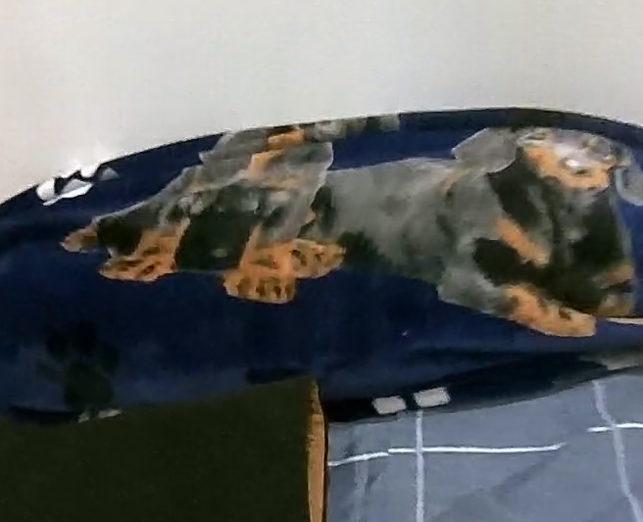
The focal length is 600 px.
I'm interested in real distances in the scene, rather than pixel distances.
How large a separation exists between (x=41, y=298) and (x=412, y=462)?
0.296 metres

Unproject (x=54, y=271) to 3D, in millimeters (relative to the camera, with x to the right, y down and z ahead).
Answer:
(-206, 3, 440)

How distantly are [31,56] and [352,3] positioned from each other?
0.301m

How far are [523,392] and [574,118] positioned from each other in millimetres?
237

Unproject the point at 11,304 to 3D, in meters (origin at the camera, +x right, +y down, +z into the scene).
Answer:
(-0.246, 0.027, 0.438)

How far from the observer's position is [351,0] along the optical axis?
0.482m

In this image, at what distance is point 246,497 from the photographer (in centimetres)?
27.7

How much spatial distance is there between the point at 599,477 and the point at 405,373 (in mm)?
137

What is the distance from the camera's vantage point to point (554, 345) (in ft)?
1.194

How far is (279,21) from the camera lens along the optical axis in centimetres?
49.4

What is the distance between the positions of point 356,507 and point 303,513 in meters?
0.064

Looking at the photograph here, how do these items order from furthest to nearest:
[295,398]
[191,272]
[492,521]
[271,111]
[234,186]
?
[271,111] → [234,186] → [191,272] → [295,398] → [492,521]

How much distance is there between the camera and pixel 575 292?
367 millimetres

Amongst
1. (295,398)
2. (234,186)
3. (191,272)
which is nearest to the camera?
(295,398)

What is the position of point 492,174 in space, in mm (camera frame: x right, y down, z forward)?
(116, -62, 403)

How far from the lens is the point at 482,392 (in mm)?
378

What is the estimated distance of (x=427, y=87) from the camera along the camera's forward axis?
50.3 cm

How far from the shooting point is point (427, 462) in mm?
335

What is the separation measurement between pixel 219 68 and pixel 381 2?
15.1cm

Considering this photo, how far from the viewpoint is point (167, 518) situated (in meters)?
0.276

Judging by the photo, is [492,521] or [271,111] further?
[271,111]

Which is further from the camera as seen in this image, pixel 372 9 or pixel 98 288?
pixel 372 9

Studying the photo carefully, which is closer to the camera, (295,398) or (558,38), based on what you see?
(295,398)
